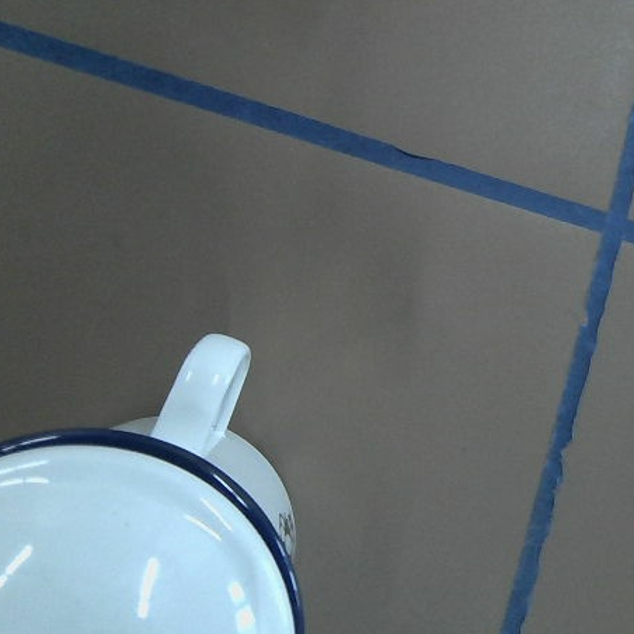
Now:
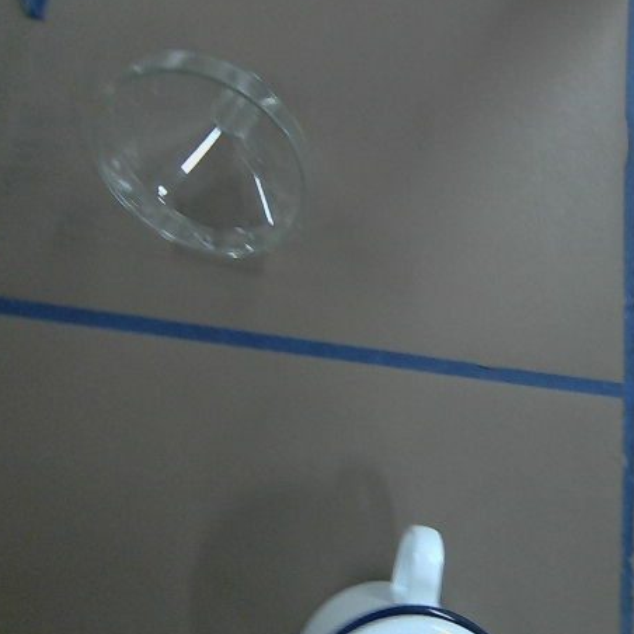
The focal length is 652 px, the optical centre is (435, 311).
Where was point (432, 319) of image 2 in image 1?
[338, 63]
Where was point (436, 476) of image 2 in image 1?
[304, 288]
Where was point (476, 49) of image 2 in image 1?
out of view
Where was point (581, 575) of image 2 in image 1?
[488, 461]
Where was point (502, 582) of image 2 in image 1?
[373, 449]
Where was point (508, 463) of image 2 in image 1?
[413, 290]
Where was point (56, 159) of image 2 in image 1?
out of view
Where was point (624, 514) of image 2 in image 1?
[569, 390]
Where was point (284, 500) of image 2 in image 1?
[71, 279]
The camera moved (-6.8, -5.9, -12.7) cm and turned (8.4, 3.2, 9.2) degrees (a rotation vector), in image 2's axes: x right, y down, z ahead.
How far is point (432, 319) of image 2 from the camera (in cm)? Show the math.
In image 1: (338, 63)
Lens distortion: small
Corrected for the turn = (338, 63) rotated by (-8.4, -3.2, -9.2) degrees = (275, 186)
Disparity in x = 275 - 432 = -157 px
Pixels from centre = 275 - 435 = -160 px
Depth = (focal length * move right - pixels from centre * move ahead) / disparity = (652 * (-6.8) - (-160) * (-12.7)) / (-157) = (-4433.6 - 2032) / (-157) = -6465.6 / (-157) = 41.2 cm
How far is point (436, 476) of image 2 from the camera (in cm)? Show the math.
In image 1: (304, 288)
Lens distortion: small
Corrected for the turn = (304, 288) rotated by (-8.4, -3.2, -9.2) degrees = (270, 409)
Disparity in x = 270 - 436 = -166 px
Pixels from centre = 270 - 435 = -165 px
Depth = (focal length * move right - pixels from centre * move ahead) / disparity = (652 * (-6.8) - (-165) * (-12.7)) / (-166) = (-4433.6 - 2095.5) / (-166) = -6529.1 / (-166) = 39.3 cm
